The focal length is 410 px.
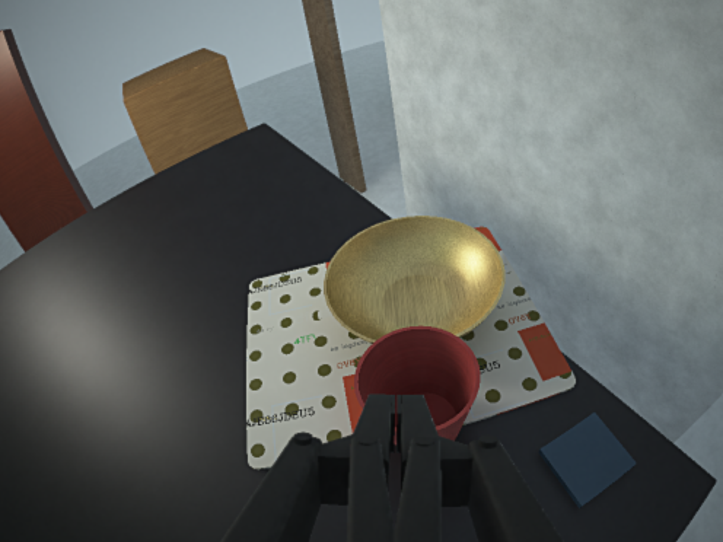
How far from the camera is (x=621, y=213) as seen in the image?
0.608m

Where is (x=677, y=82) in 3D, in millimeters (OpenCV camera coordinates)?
(422, -256, 403)

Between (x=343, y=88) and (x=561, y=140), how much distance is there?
1389mm

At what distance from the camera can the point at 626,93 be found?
0.487m

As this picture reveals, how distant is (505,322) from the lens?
1.317 feet

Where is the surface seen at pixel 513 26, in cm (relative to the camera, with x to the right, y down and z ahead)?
(25.8, -42.7, 60.0)

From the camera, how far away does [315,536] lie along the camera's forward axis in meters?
0.288

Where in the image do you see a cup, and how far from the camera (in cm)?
(421, 372), 34.4 cm

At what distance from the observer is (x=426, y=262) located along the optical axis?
47.2cm

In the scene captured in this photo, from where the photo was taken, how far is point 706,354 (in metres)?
0.548

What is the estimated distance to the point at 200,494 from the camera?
32.5 cm

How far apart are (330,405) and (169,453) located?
174 millimetres

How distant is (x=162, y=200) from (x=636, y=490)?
2.728 feet

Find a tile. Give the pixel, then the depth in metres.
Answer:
(586, 459), 0.279 metres

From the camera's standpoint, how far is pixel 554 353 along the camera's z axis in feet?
1.192

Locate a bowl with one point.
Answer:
(414, 277)

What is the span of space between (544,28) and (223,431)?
72.3cm
